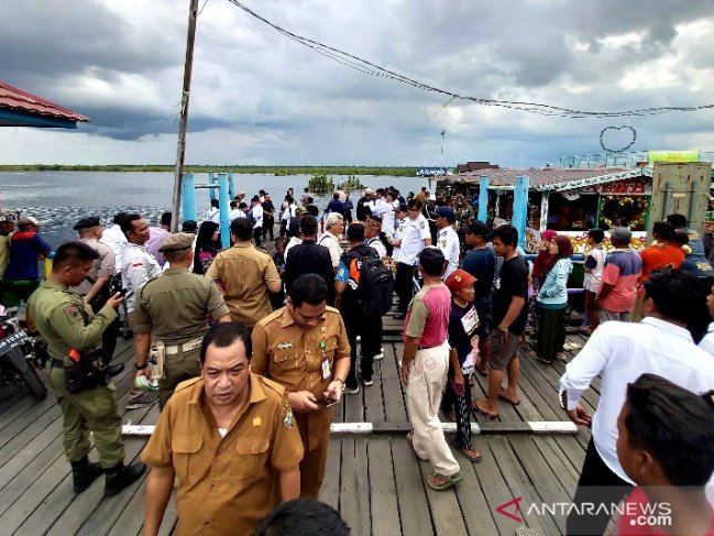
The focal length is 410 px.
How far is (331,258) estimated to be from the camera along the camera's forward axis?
4356 millimetres

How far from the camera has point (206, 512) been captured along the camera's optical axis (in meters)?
1.65

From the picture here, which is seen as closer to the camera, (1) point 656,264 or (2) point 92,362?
(2) point 92,362

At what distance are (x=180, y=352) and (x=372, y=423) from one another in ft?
5.97

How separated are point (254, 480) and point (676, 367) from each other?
197cm

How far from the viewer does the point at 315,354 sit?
2411mm

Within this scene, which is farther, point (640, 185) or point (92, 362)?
point (640, 185)

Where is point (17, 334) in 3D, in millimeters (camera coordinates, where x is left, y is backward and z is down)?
(3460, -4305, 672)

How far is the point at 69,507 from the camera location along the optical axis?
9.45 feet

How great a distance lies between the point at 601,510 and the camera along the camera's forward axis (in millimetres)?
2201

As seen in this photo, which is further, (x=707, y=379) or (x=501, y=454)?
(x=501, y=454)

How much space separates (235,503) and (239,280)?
227cm

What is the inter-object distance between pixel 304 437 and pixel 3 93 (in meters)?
5.28

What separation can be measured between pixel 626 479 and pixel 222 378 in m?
1.98

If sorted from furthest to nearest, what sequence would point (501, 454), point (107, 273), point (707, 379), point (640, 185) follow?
point (640, 185), point (107, 273), point (501, 454), point (707, 379)

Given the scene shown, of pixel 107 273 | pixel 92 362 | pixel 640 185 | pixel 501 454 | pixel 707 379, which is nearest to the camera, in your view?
pixel 707 379

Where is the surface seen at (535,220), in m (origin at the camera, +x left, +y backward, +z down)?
(-5.37, -12.33, -1.43)

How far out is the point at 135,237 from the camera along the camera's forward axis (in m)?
4.07

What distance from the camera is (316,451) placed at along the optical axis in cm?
254

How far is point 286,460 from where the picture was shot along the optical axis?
5.59 feet

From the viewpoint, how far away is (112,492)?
9.76 feet

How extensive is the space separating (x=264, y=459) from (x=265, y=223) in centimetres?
1324

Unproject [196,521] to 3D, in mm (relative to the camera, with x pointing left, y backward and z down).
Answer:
(640, -1669, 1010)
